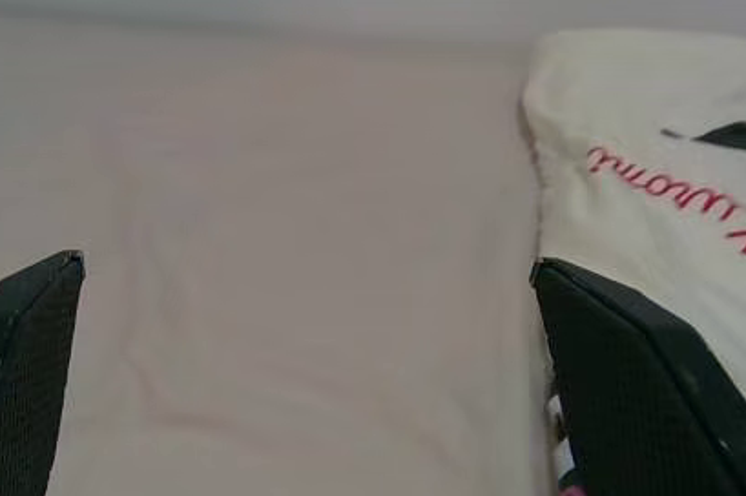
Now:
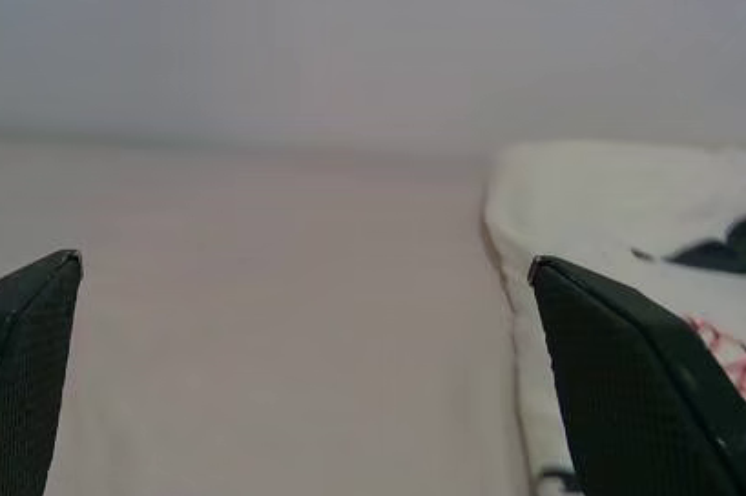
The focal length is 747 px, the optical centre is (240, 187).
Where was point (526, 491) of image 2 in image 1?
[537, 335]
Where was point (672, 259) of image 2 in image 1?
[700, 139]
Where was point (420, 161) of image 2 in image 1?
[463, 47]
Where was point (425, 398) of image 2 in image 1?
[452, 257]
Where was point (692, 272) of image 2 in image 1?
[717, 151]
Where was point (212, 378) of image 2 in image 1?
[256, 234]
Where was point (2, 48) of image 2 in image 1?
out of view
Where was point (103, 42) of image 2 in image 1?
out of view
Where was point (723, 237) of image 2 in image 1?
out of view
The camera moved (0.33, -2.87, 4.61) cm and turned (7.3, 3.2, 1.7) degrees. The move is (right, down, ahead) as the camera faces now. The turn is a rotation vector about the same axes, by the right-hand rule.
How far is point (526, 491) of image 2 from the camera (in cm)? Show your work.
In image 1: (537, 335)
Lens distortion: small
Corrected for the turn = (537, 335) rotated by (-7.3, -3.2, -1.7) degrees = (504, 424)
Shift in y = 424 - 491 = -67 px
Pixels from centre = 424 - 187 = 237 px
Depth = (focal length * move down - pixels from centre * move ahead) / shift = (747 * (-2.87) - 237 * 4.61) / (-67) = (-2143.89 - 1092.57) / (-67) = -3236.46 / (-67) = 48.3 cm
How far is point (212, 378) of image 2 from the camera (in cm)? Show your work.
In image 1: (256, 234)
Lens distortion: small
Corrected for the turn = (256, 234) rotated by (-7.3, -3.2, -1.7) degrees = (217, 331)
Shift in y = 331 - 378 = -47 px
Pixels from centre = 331 - 187 = 144 px
Depth = (focal length * move down - pixels from centre * move ahead) / shift = (747 * (-2.87) - 144 * 4.61) / (-47) = (-2143.89 - 663.84) / (-47) = -2807.73 / (-47) = 59.7 cm
